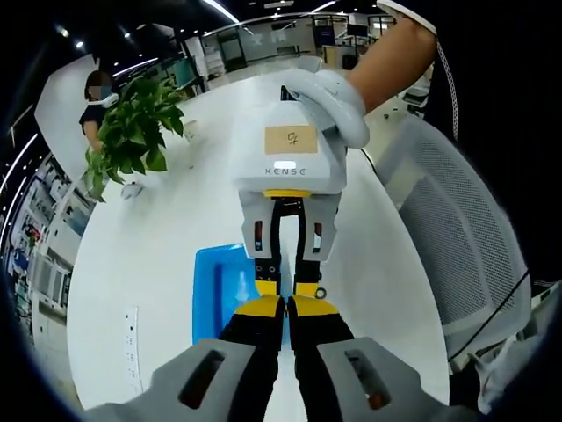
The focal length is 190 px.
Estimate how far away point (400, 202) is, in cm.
37.2
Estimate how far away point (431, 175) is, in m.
0.270
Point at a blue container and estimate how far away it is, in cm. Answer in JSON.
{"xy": [223, 277], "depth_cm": 29.4}
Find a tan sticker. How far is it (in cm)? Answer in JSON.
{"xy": [284, 140], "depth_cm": 8.4}
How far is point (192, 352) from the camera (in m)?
0.045
